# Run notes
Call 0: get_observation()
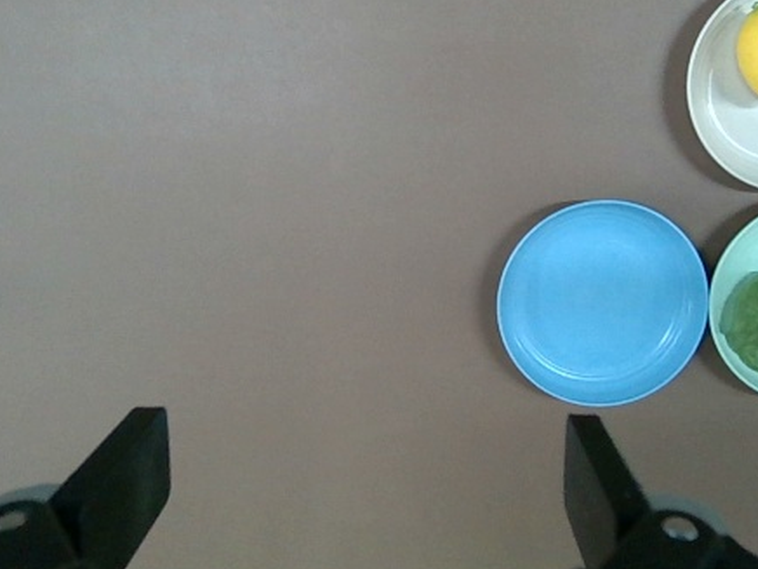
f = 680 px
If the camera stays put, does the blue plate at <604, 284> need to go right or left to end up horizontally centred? left
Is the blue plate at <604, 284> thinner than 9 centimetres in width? no
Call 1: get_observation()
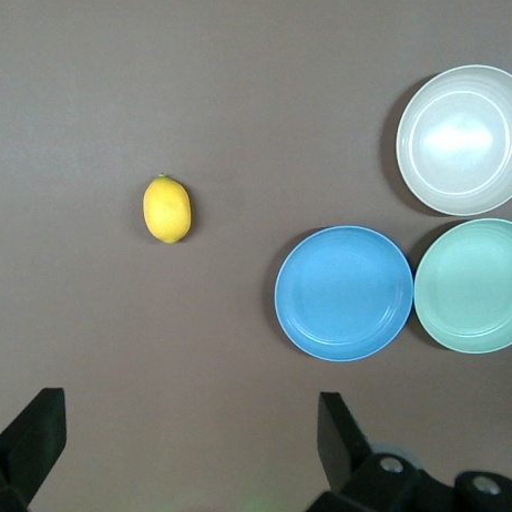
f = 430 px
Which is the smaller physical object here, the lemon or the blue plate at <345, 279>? the lemon
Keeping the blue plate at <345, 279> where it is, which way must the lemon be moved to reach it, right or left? right
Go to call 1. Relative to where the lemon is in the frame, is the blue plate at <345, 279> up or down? down
